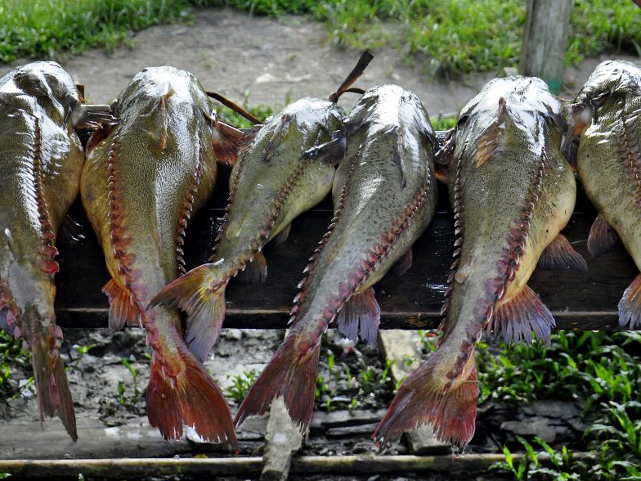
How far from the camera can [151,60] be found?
6917 millimetres

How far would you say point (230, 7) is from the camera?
8.00 meters

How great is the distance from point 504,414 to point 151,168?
226 cm

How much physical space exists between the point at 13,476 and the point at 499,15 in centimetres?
577

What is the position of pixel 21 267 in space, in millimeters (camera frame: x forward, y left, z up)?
(2361, 870, -79)

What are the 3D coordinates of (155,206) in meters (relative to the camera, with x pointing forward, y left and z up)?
(2.52, 0.52, 0.11)

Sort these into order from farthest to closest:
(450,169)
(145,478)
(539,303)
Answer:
(145,478) > (450,169) > (539,303)

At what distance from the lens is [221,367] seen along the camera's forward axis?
14.1ft

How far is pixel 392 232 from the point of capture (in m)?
2.46

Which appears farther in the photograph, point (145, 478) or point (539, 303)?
point (145, 478)

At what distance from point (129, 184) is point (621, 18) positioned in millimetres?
5899

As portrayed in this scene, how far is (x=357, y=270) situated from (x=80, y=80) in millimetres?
4931

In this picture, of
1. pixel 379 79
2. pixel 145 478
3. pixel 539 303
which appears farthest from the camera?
pixel 379 79

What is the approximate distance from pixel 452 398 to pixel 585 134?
122 cm

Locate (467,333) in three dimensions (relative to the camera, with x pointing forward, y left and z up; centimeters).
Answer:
(223, -41, -26)

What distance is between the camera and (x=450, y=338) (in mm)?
2233

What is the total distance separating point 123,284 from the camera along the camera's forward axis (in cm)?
237

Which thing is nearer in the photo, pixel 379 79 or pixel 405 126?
pixel 405 126

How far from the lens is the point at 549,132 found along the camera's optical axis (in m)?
2.80

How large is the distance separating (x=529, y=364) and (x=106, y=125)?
2476 mm

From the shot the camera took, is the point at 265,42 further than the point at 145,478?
Yes

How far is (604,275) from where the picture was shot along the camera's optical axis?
2.52m

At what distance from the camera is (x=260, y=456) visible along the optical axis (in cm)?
360
